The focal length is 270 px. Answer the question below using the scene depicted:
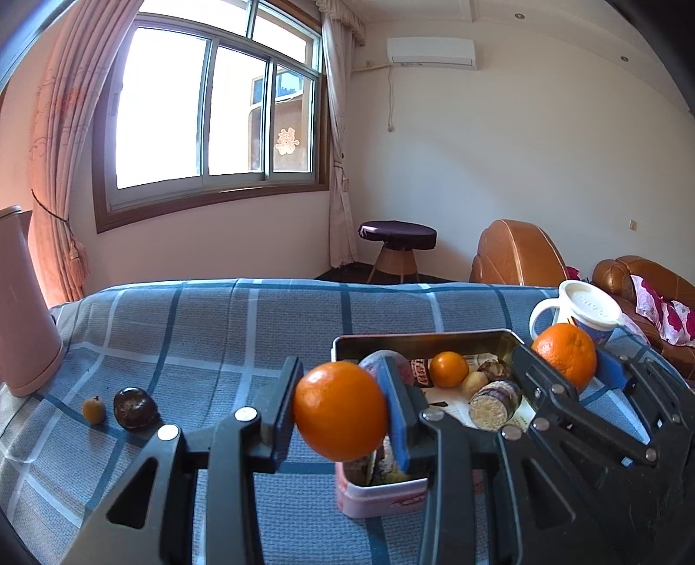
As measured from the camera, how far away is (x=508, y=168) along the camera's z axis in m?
1.739

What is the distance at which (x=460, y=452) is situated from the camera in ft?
0.192

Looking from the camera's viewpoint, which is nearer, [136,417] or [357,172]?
[136,417]

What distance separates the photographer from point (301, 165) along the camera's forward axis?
1921 mm

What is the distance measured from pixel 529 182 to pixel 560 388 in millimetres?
2440

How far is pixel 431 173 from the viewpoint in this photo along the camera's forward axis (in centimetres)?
205.8

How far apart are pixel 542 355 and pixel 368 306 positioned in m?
0.201

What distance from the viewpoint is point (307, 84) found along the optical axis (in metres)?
1.676

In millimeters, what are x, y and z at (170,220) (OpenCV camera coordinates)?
(-777, -355, 1009)

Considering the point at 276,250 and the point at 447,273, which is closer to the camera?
the point at 276,250

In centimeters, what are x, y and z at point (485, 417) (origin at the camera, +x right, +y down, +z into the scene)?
(12.1, 9.9, 18.0)

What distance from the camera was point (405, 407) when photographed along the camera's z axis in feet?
0.265

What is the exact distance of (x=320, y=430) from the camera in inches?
3.30

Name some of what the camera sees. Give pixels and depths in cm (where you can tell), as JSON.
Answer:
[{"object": "round stool", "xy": [398, 230], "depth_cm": 184.9}, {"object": "tiny yellow-orange fruit", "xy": [94, 410]}, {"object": "pink kettle", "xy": [22, 304]}, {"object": "dark passion fruit", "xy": [135, 409], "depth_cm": 16.1}, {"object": "open tin box", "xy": [417, 337], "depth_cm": 24.8}]

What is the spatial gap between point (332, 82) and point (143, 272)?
6.427 ft

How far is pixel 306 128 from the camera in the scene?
1.875 m

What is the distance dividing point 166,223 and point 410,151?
201.9 centimetres

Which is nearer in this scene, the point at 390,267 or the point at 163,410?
the point at 163,410
